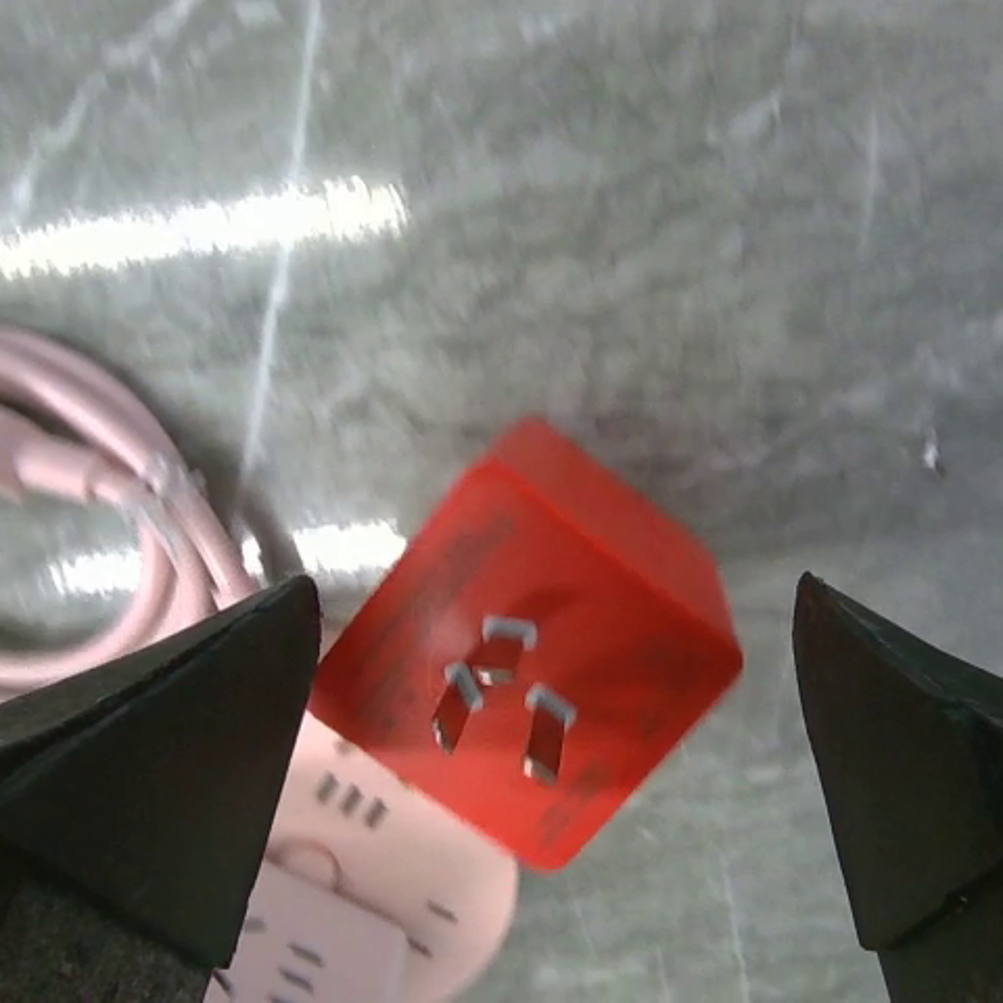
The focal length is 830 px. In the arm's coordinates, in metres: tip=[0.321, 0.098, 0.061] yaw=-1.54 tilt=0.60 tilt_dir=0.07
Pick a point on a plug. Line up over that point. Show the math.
Plug: pixel (544, 646)
Spot straight below the gripper: (550, 599)
Error right in the image ≈ 0.000 m
Error up in the image ≈ -0.004 m
Image right, in the arm's axes = (cos(yaw), sin(yaw)) = (cos(-1.54), sin(-1.54)) = (0.031, -1.000)
Image up, in the arm's axes = (-sin(yaw), cos(yaw)) = (1.000, 0.031)
Move = error right × image right + error up × image up = 0.000 × (0.031, -1.000) + (-0.004) × (1.000, 0.031) = (-0.004, 0.000) m
New position = tip + move = (0.321, 0.098) + (-0.004, 0.000) = (0.317, 0.098) m
Length of the move = √((-0.004)² + 0.000²) = 0.004 m
Lined up to begin with (within 0.02 m)? 0.004 < 0.02, so yes
